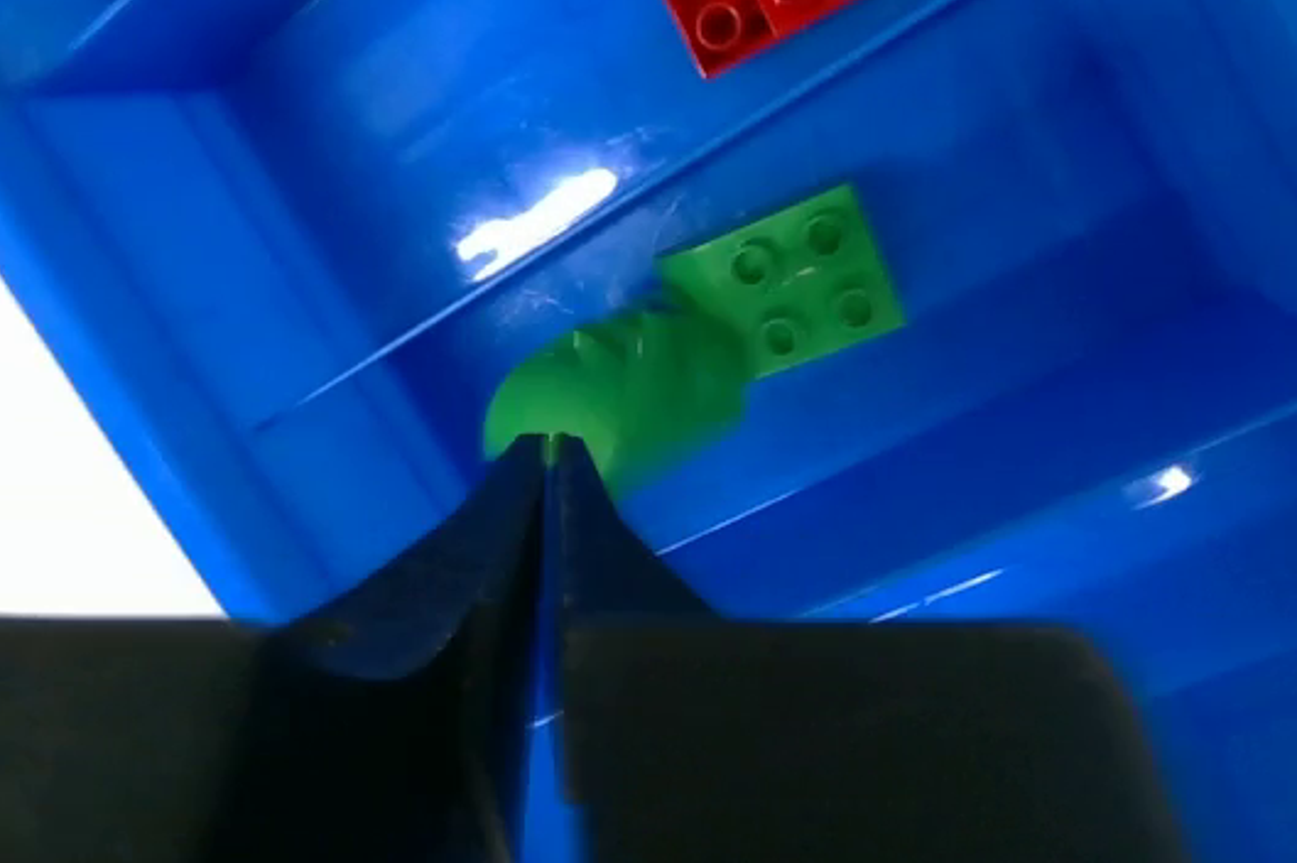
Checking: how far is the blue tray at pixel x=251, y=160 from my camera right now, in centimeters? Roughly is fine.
24 cm
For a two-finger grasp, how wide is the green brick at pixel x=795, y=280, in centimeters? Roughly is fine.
3 cm
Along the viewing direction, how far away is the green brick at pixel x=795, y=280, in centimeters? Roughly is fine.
20 cm
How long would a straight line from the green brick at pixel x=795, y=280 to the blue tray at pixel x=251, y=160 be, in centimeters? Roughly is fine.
14 cm
